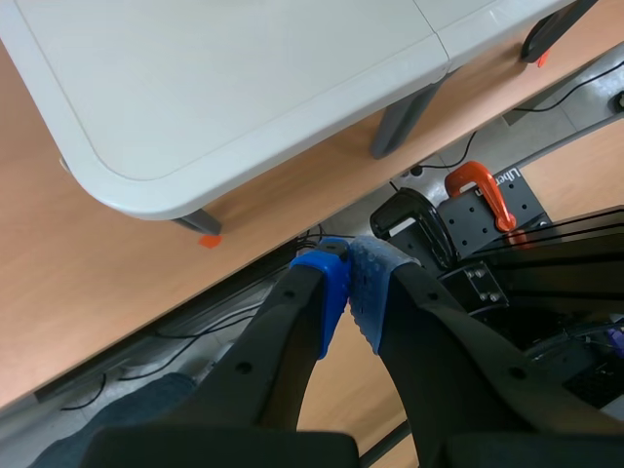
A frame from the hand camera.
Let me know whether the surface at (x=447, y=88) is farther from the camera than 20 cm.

yes

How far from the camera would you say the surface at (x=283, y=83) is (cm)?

About 26.6 cm from the camera.

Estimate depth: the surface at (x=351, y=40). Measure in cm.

Looks like 27.1 cm.

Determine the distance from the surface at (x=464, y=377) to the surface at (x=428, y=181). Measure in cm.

Somewhere around 120.1 cm.

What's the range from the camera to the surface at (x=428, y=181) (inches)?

47.5 in, roughly.

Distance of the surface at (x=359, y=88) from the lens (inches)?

It's 10.6 in away.

